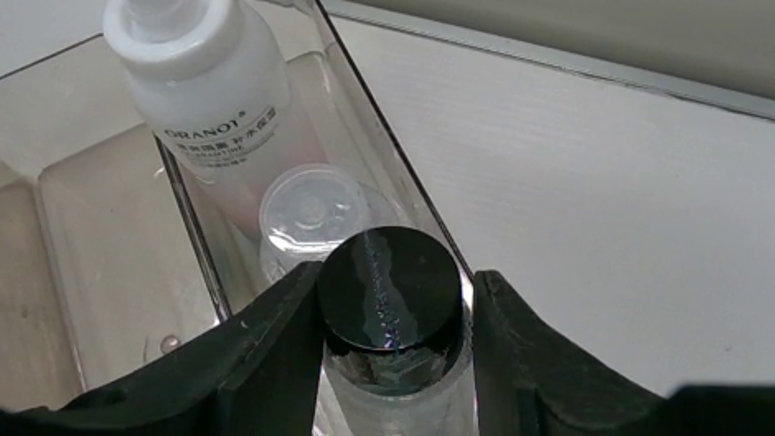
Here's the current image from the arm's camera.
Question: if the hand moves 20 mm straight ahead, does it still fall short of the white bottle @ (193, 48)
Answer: Yep

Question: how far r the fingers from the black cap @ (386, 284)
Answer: 0.9 in

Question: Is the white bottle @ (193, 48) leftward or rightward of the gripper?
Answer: Left

